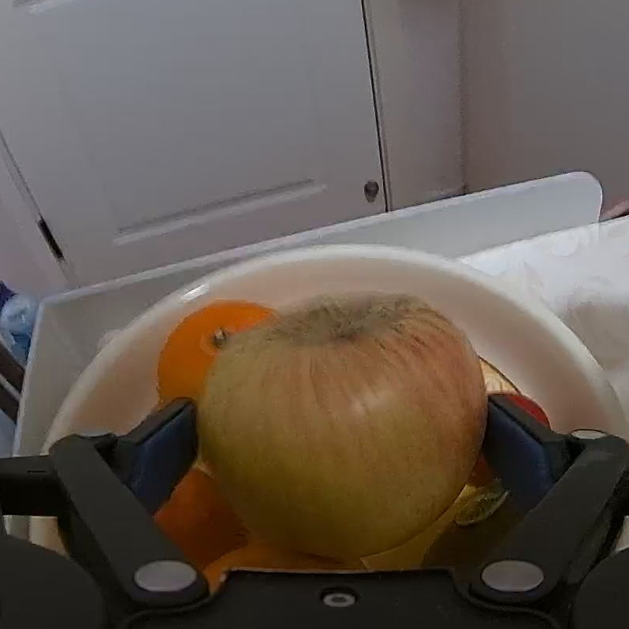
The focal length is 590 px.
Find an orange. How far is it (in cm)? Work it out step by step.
Pixel: (187, 355)
Edge pixels: (158, 393), (242, 301)
Size in the image = sqrt((242 - 158)**2 + (393 - 301)**2) = 125 px
Real size ~ 4.5 cm
Depth = focal length * real size / size in the image = 590 * 4.5 / 125 = 21.2 cm
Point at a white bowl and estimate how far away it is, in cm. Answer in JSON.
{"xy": [507, 326], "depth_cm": 22.3}
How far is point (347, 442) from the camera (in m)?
0.112
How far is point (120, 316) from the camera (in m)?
0.250
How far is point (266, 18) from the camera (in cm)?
101.8
